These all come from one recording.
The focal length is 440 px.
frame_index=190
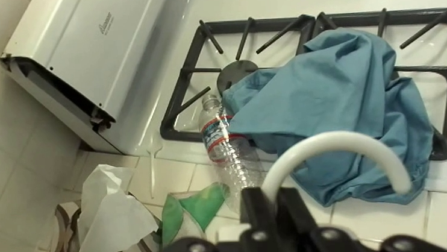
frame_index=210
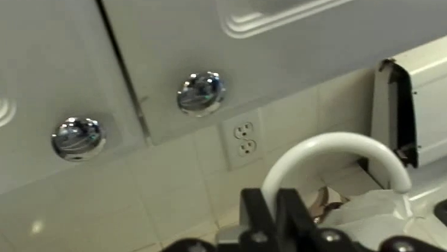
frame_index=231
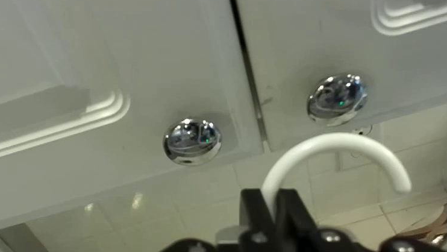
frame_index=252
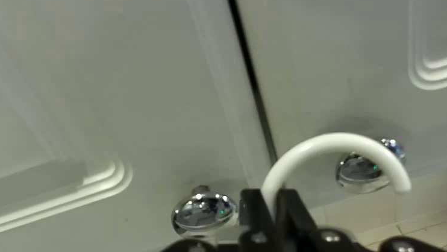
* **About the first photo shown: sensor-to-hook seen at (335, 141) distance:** 0.174 m
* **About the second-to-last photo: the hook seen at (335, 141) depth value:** 0.174 m
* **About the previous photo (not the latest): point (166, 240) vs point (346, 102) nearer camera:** Point (346, 102)
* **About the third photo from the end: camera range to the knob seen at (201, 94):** 0.267 m
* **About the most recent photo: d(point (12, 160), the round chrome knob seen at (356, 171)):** 0.151 m
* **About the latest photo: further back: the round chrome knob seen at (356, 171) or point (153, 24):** The round chrome knob seen at (356, 171)
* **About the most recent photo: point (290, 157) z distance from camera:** 0.171 m
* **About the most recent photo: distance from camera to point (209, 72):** 0.174 m
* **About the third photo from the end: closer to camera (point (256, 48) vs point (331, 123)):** Point (256, 48)
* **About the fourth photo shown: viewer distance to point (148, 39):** 0.162 m
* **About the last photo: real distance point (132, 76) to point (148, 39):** 0.016 m
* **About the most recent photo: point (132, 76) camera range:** 0.169 m
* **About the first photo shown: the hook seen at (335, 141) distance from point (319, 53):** 0.484 m
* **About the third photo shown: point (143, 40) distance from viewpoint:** 0.209 m
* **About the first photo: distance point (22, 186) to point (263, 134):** 0.391 m
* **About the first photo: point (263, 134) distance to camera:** 0.631 m
